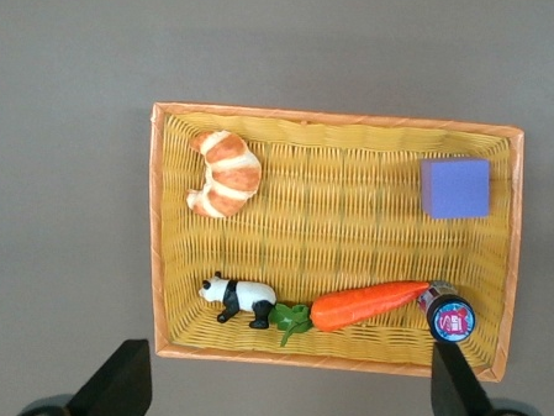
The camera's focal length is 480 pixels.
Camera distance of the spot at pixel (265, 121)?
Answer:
Approx. 51.6 centimetres
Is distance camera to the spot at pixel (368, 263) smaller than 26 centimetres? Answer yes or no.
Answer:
No
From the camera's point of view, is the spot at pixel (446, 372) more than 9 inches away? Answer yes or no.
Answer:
No
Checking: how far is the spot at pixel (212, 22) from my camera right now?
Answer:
Approx. 56.1 centimetres
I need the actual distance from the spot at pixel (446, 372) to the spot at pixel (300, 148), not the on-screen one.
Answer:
Approx. 45.0 centimetres
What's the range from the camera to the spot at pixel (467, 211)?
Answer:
Approx. 49.1 centimetres
